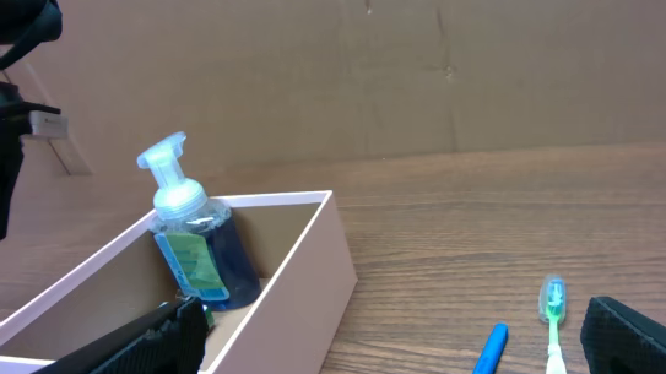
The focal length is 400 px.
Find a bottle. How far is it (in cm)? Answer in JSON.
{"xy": [194, 229], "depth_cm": 35.1}
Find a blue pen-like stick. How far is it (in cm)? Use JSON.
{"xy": [492, 352], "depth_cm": 28.3}
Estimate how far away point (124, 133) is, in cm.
79.0
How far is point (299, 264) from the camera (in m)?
0.287
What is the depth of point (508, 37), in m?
0.536
